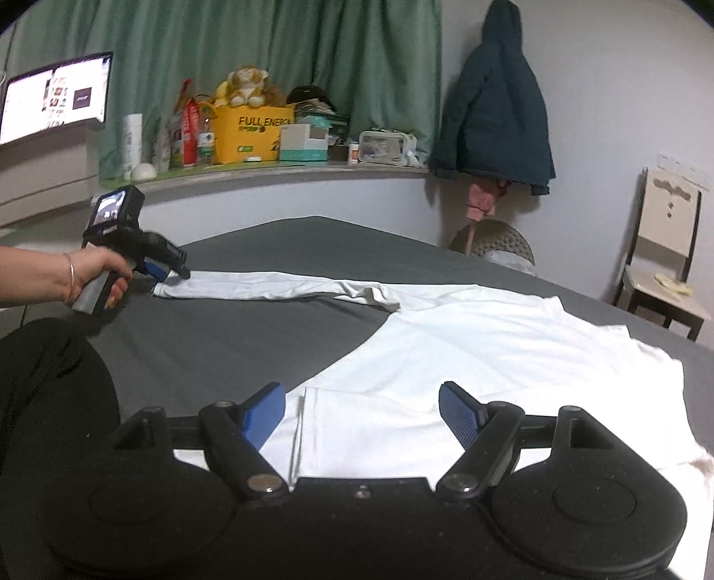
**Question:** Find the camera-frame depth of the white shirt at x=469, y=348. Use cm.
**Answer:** 32.4

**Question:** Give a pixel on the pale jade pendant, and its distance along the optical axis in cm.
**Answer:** Can't see any pale jade pendant.

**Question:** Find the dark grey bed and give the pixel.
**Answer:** x=214, y=339

